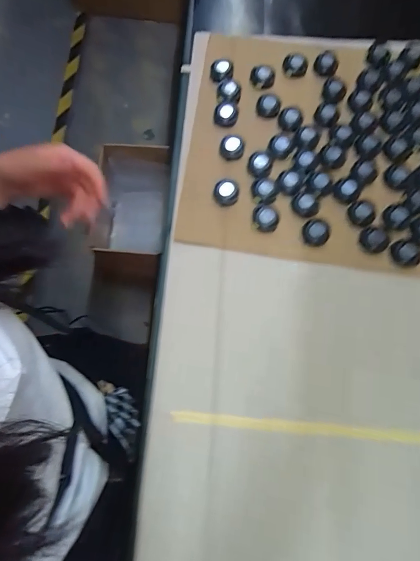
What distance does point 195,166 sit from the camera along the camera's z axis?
0.440 meters

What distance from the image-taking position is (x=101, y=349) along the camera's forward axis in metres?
0.523

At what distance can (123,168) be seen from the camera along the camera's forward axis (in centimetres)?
93.9

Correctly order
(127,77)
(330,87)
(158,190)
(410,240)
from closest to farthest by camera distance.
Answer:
(410,240) < (330,87) < (158,190) < (127,77)

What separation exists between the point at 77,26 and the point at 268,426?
5.350ft

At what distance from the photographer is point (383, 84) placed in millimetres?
452

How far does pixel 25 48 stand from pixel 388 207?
2.343 m

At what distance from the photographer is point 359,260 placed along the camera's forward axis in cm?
40.2

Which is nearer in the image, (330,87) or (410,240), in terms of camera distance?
(410,240)

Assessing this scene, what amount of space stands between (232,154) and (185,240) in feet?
0.383

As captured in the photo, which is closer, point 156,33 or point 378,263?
point 378,263

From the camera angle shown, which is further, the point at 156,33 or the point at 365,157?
the point at 156,33

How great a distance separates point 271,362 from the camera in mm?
427

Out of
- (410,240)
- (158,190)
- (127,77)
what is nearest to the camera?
(410,240)

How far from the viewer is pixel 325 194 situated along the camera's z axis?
0.414m

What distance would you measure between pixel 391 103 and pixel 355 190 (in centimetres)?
13.1

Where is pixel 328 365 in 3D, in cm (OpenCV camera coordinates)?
(12.9, 9.3, 41.4)

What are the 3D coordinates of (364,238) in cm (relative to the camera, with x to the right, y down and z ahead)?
(16.4, -4.5, 39.9)

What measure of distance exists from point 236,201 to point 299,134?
116 millimetres

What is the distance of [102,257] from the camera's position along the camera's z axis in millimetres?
831

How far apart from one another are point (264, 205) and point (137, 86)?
1.134 meters

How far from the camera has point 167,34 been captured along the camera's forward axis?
129.5 centimetres

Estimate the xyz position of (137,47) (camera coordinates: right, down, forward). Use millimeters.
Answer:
(-273, -880, 1306)
